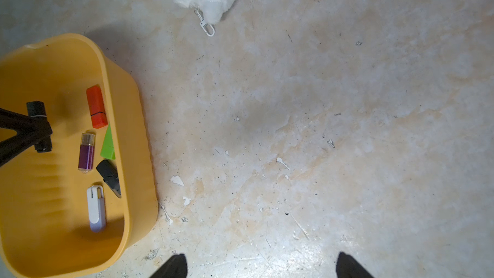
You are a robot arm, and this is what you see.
Q: what sideways move puts the gripper in line with the yellow box seen at <51, 248>?
A: left: 0.255 metres
Q: Robot self-check: advance 0.072 metres in gripper direction; still short of the yellow box seen at <51, 248>? True or false?
A: true
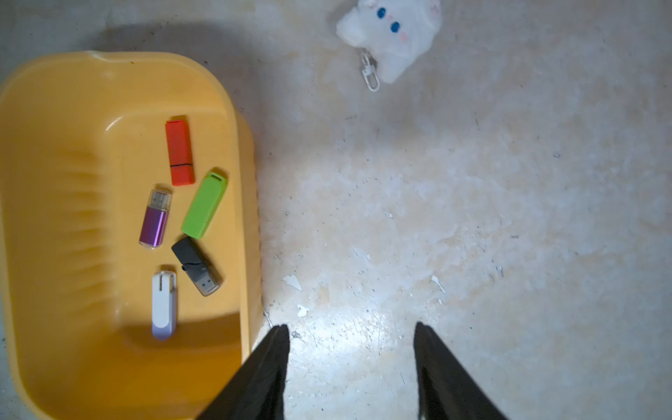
Q: what sideways move puts the gripper in line with the yellow box seen at <87, 107>?
A: left: 0.208 metres
Q: Robot self-check: advance 0.26 metres in gripper direction; still short of the yellow box seen at <87, 107>? True or false?
A: false
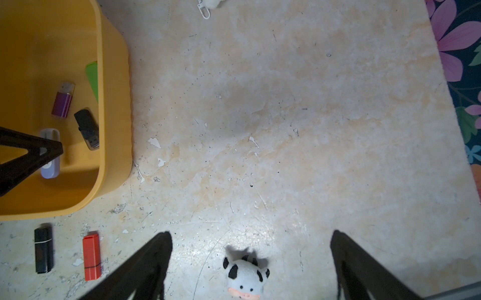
Q: what sideways move puts the gripper in line with the purple flash drive seen at <66, 91>?
A: left: 0.255 metres
Q: Robot self-check: advance 0.07 metres in gripper direction; still short of the purple flash drive seen at <66, 91>? True or false?
A: true
